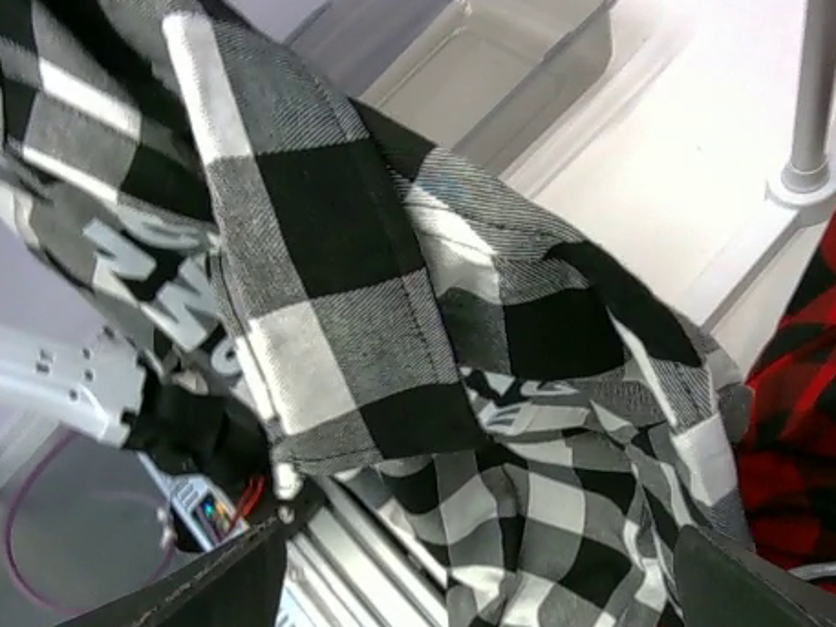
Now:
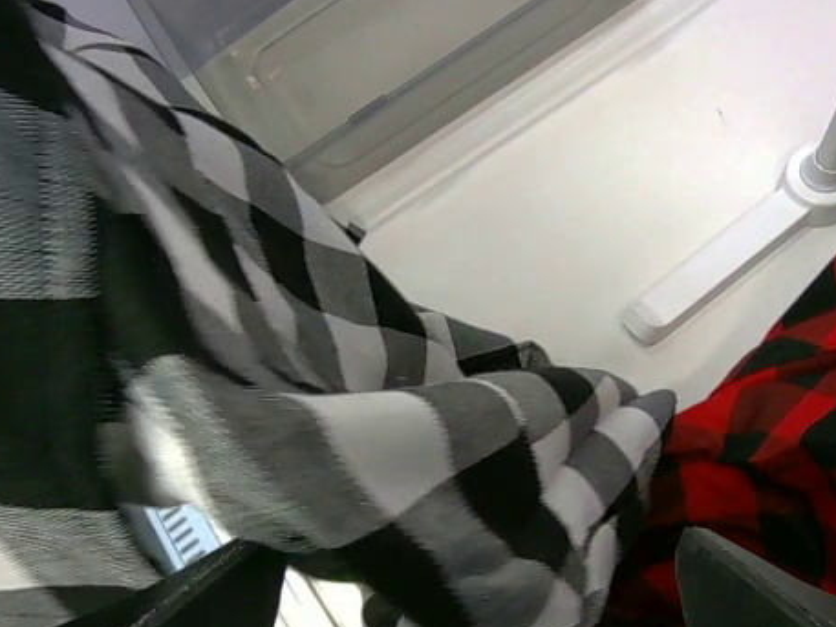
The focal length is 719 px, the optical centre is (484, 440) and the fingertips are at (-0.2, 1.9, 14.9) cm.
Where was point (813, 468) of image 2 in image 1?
[835, 430]
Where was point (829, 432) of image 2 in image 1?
out of view
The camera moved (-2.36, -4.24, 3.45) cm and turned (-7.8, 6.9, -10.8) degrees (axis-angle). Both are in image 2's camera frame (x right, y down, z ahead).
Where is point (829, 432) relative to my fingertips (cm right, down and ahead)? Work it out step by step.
In image 1: out of view, so can't triangulate
Depth by eye ~ 34.8 cm
Right of the camera = (x - centre x) * depth / focal length = (829 - 484) * 34.8 / 719 = 16.7 cm
Down from the camera = (y - centre y) * depth / focal length = (432 - 440) * 34.8 / 719 = -0.4 cm
Offset = (right, down, depth) - fingertips = (16.7, -0.4, 34.8) - (-0.2, 1.9, 14.9) = (16.9, -2.3, 19.9) cm
Between the fingers? no
